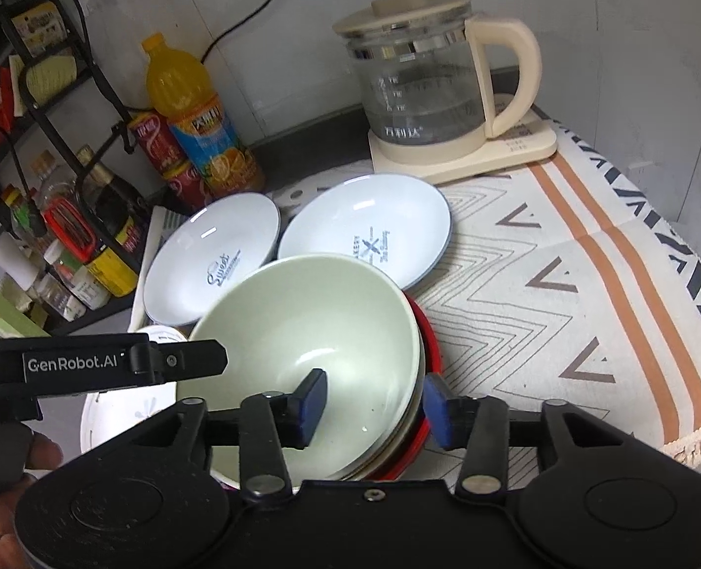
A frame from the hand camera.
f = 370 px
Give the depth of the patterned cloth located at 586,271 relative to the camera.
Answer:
Approximately 10.6 inches
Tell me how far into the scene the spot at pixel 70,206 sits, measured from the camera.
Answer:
Approximately 14.4 inches
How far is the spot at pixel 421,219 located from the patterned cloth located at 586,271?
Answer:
Approximately 6.6 inches
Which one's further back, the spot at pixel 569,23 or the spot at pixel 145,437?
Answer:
The spot at pixel 569,23
